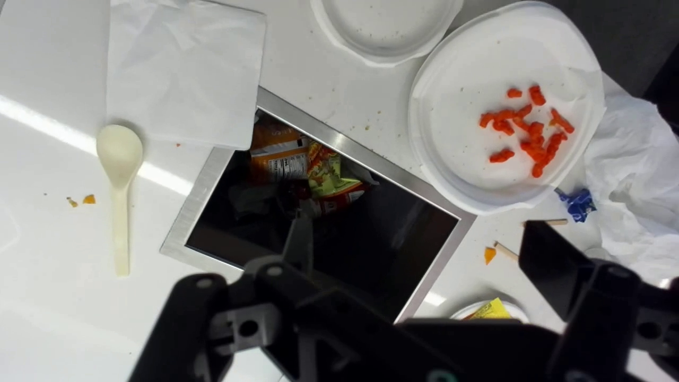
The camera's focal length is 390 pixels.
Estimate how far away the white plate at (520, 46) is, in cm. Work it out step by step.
Actual size: about 20.7 cm
Edge pixels: (430, 182), (580, 33)
Apparent size = sqrt((580 - 430)^2 + (182 - 33)^2) = 211 px
Depth = focal length * actual size / apparent size = 390 * 20.7 / 211 = 38.3 cm
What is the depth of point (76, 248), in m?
0.359
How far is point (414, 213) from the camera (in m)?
0.433
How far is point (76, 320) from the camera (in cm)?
37.9
